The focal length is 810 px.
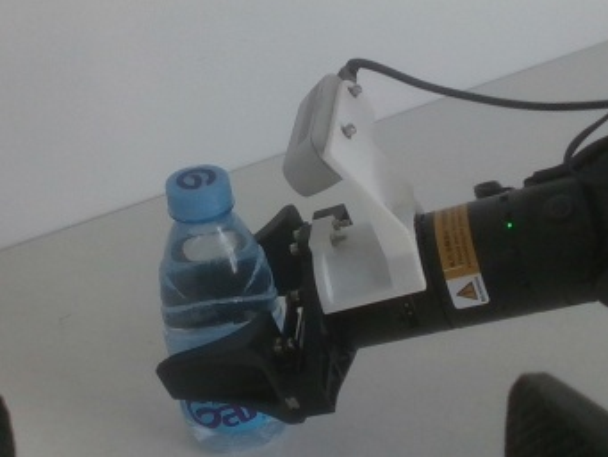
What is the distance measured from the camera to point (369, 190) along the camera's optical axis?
340mm

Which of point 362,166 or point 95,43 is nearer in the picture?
point 362,166

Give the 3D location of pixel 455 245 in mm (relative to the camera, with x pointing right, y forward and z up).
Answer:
(67, 362, -8)

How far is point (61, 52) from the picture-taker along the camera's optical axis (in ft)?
1.96

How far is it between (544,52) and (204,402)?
57.8cm

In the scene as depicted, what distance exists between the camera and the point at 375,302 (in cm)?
37.0

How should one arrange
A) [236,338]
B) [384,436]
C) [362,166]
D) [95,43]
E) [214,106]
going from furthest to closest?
[214,106] > [95,43] > [384,436] > [236,338] > [362,166]

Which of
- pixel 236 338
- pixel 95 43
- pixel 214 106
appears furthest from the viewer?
pixel 214 106

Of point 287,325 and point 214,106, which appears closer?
point 287,325

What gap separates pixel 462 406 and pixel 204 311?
163mm

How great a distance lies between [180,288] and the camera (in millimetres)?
398

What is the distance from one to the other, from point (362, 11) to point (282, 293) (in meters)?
0.37

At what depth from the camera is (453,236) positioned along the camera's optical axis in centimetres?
36.4

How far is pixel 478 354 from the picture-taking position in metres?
0.50

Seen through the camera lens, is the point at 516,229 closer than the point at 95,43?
Yes

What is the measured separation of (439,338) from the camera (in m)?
0.51

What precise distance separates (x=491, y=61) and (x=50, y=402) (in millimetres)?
542

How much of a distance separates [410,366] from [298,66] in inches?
12.53

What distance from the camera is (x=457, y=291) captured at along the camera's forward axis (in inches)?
14.30

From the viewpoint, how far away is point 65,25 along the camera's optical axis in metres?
0.59

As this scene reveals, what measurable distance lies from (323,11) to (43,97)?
9.66 inches

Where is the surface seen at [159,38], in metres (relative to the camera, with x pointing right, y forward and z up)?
(-0.113, 0.629, 0.149)

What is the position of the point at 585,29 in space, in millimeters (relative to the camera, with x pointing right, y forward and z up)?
(287, 854, 204)
